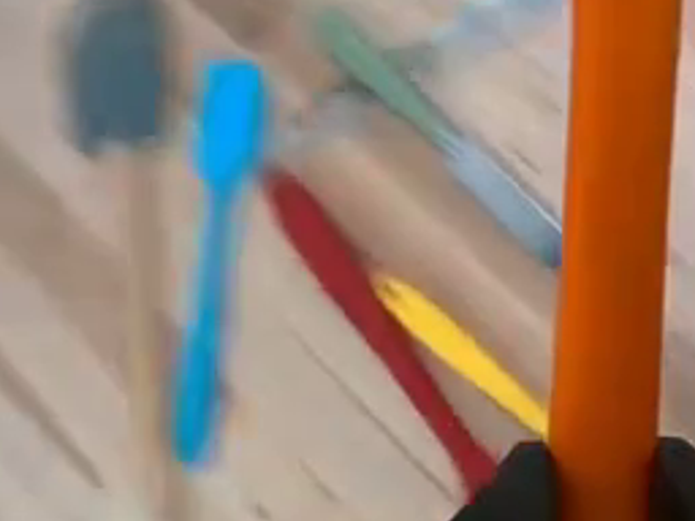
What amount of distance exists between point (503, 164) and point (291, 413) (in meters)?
0.160

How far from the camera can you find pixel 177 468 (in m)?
0.470

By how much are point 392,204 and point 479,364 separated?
0.092 m

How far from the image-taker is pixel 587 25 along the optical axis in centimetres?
9.5

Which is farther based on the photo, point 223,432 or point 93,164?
point 93,164

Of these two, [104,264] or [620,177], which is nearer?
[620,177]

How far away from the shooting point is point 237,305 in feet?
1.530

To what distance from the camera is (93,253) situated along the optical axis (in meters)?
0.515

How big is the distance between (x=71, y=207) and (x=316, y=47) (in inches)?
6.66

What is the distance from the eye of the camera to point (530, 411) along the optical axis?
37.7 cm

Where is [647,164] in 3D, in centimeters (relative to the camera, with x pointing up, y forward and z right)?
(1.1, 9.2, 3.2)

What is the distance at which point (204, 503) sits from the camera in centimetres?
46.0

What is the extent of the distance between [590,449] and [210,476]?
1.277 feet

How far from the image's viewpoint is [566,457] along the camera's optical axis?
0.095 m

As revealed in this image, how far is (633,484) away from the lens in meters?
0.093

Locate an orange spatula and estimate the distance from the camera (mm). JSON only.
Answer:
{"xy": [606, 156], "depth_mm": 93}

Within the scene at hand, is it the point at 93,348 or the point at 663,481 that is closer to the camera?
the point at 663,481

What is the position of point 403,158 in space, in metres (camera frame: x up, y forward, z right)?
(0.049, 0.431, 0.028)
